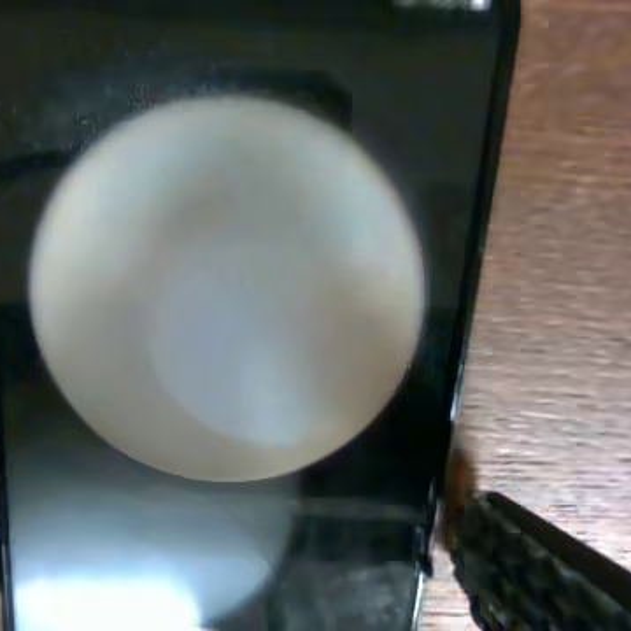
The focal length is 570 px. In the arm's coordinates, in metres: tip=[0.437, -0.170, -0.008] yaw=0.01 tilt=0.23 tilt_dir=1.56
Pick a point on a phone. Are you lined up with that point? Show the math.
Phone: pixel (141, 549)
Spot straight below the gripper: (235, 512)
Offset right in the image ≈ -0.016 m
Offset up in the image ≈ -0.008 m
Image right, in the arm's axes = (cos(yaw), sin(yaw)) = (cos(0.01), sin(0.01)) = (1.000, 0.010)
Image up, in the arm's axes = (-sin(yaw), cos(yaw)) = (-0.010, 1.000)
Move = offset right × image right + offset up × image up = -0.016 × (1.000, 0.010) + (-0.008) × (-0.010, 1.000) = (-0.016, -0.008) m
New position = tip + move = (0.437, -0.170) + (-0.016, -0.008) = (0.421, -0.178) m
Length of the move = √((-0.016)² + (-0.008)²) = 0.018 m
Lined up (within 0.02 m)? 0.018 < 0.02, so yes
